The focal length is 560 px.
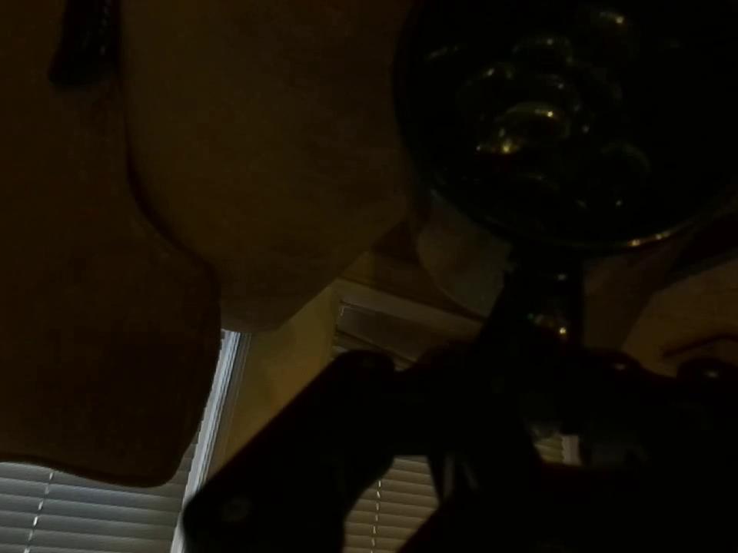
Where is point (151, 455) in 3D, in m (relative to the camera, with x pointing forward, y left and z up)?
(0.571, 0.213, -0.176)

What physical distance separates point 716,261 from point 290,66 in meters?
0.622

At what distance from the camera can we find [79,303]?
503mm

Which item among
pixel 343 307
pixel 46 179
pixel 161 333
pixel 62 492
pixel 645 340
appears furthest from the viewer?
pixel 343 307

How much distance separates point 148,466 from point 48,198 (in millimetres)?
273

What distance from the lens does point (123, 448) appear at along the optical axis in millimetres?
557

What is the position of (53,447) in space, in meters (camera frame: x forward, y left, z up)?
(0.536, 0.286, -0.156)

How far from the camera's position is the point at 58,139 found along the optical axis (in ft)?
1.521

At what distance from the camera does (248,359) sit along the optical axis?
99.3 centimetres

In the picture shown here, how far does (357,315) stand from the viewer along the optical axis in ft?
3.820

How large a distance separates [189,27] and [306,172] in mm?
114

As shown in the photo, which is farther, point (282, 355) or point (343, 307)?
point (343, 307)

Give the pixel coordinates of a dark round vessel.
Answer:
(575, 115)

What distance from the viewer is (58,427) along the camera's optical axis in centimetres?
52.9

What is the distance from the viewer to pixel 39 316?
0.490 metres

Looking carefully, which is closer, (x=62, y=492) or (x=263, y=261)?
(x=263, y=261)

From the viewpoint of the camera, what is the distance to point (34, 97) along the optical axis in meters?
0.448

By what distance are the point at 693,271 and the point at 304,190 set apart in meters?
0.561
